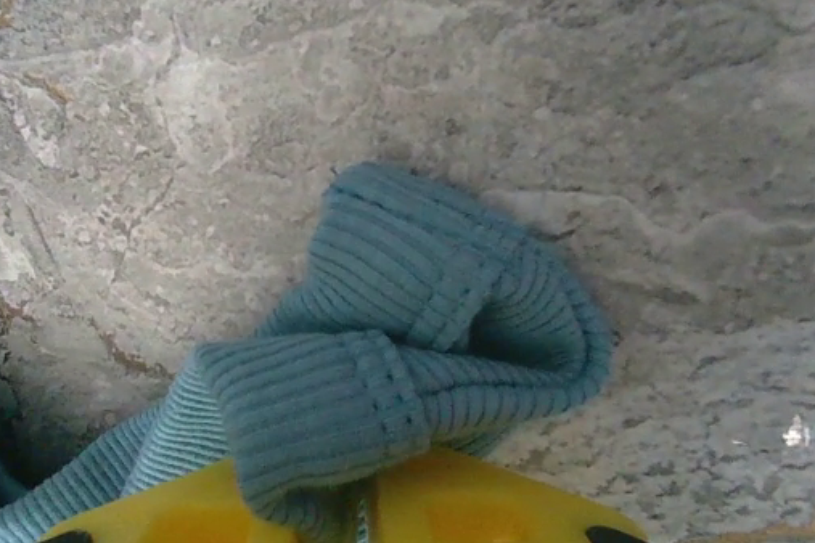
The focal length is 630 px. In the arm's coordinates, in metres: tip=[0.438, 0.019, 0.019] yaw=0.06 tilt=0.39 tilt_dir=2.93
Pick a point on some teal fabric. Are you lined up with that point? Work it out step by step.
Teal fabric: at (426, 338)
Where the gripper would land: (348, 445)
Offset right in the image ≈ 0.015 m
Offset up in the image ≈ 0.027 m
Image right, in the arm's axes = (cos(yaw), sin(yaw)) = (cos(0.06), sin(0.06)) = (0.998, 0.060)
Image up, in the arm's axes = (-sin(yaw), cos(yaw)) = (-0.060, 0.998)
Move = offset right * image right + offset up * image up = 0.015 * (0.998, 0.060) + 0.027 * (-0.060, 0.998) = (0.013, 0.028) m
Target = tip + move = (0.438, 0.019) + (0.013, 0.028) = (0.451, 0.047) m
Distance to move = sqrt(0.013^2 + 0.028^2) = 0.031 m
Lined up (within 0.02 m)? 0.031 >= 0.02, so no
